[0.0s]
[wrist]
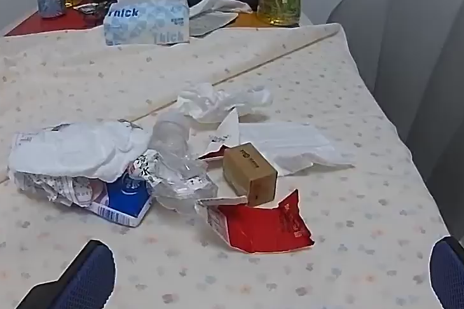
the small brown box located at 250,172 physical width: 3.7 cm
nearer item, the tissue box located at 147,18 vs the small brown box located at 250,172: The small brown box
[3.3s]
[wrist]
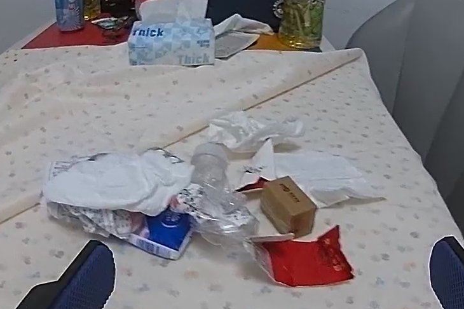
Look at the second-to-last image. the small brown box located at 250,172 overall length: 6.1 cm
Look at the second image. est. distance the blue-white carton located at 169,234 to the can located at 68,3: 65.4 cm
